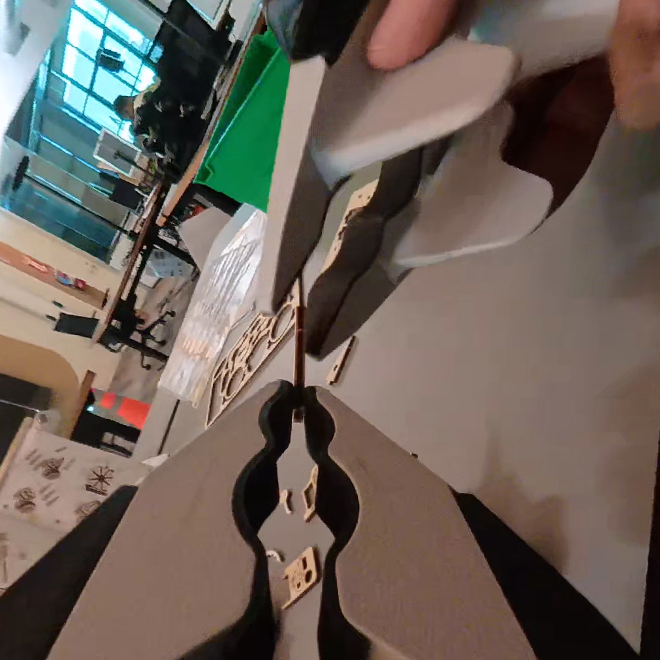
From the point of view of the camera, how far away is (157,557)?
0.074 m

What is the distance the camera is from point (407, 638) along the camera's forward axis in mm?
63

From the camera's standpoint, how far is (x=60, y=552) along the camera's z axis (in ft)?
0.244

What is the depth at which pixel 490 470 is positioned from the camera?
0.656 ft

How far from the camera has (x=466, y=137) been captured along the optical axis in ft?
0.610

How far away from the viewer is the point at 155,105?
259.3 centimetres

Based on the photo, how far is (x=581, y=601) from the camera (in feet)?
0.232

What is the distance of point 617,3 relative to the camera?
0.152m

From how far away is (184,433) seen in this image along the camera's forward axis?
0.584 m
